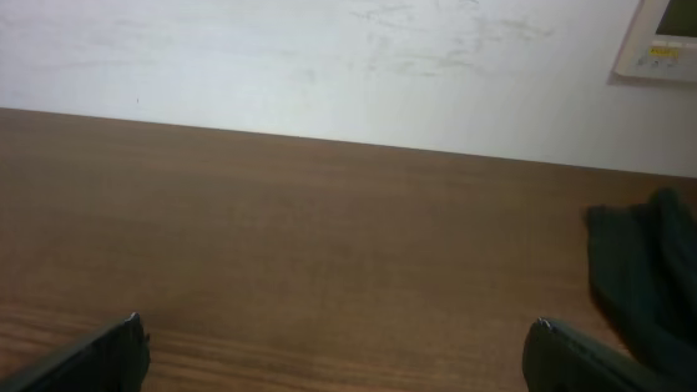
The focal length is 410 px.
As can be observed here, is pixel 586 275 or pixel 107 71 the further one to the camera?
pixel 107 71

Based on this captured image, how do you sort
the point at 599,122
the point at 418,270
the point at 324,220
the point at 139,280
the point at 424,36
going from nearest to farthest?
1. the point at 139,280
2. the point at 418,270
3. the point at 324,220
4. the point at 424,36
5. the point at 599,122

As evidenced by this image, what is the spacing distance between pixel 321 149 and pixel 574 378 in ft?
1.747

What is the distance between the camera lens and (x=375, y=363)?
0.945 feet

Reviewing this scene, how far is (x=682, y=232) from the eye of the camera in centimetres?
41.7

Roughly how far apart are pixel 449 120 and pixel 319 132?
197mm

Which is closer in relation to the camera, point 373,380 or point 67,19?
point 373,380

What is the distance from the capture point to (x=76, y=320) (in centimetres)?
29.4

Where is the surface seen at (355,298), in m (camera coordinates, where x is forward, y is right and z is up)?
(0.340, 0.006, -0.086)

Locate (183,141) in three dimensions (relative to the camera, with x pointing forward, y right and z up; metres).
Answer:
(0.575, -0.238, 0.079)

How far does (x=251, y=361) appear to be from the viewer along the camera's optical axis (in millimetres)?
280

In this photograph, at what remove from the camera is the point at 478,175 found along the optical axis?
56.5 centimetres

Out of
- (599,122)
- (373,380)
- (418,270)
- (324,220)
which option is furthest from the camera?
(599,122)

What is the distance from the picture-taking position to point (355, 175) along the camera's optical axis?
0.533 m

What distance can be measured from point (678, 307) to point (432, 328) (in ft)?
0.708

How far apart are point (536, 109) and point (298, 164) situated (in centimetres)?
35.5

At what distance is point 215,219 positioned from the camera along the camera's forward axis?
41.8 centimetres

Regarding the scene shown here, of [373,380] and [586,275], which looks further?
[586,275]

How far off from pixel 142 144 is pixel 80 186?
0.123 meters

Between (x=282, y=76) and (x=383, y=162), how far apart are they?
19.5cm

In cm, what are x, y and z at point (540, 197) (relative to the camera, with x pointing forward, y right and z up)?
(52.3, 24.5, -0.2)

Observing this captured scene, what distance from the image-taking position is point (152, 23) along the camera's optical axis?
1.829 feet

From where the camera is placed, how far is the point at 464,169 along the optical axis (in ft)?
1.894
